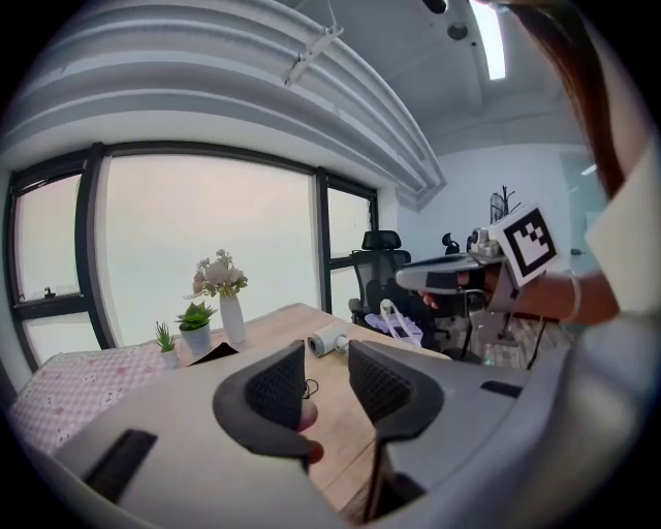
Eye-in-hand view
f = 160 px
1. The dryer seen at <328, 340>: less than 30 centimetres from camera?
no
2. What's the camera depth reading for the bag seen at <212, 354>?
Its depth is about 38 centimetres.
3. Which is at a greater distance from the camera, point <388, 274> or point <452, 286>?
Point <388, 274>, it's more distant.
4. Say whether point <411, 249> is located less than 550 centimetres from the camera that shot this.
yes
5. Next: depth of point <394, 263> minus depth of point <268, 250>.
It's 20 centimetres farther away.
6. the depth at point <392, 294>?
It's roughly 130 centimetres from the lens.
